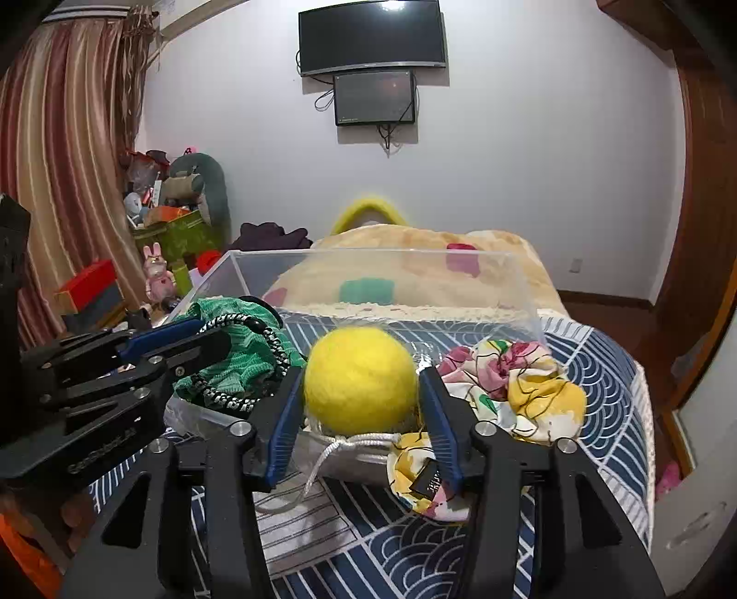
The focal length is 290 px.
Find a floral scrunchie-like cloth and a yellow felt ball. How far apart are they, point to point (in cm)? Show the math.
Floral scrunchie-like cloth: pixel (511, 386), depth ≈ 10.1 cm
Yellow felt ball: pixel (361, 381), depth ≈ 10.0 cm
Gap in the image plane ≈ 6.1 cm
Depth gap = 10.1 − 10.0 = 0.1 cm
Straight-line distance = √(gap in the image plane² + depth gap²) = √(6.1² + 0.1²) = 6.1 cm
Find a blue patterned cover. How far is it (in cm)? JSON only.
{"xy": [598, 368], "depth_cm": 16.6}
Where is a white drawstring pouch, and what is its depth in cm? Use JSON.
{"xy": [340, 442], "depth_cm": 9.9}
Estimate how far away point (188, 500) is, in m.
0.06
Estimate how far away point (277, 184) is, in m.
1.50
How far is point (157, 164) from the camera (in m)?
1.33
